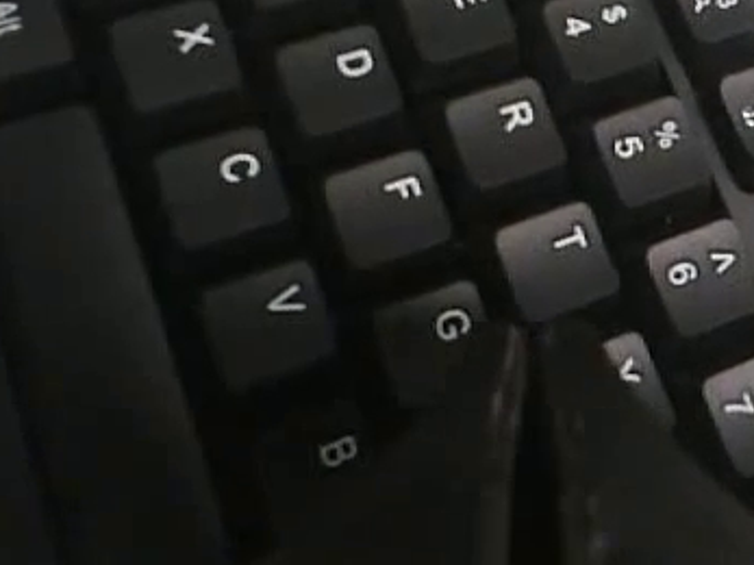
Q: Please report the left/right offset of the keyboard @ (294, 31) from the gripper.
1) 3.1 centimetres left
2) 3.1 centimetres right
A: 1
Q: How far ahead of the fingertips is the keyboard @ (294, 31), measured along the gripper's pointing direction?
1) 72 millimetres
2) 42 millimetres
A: 2
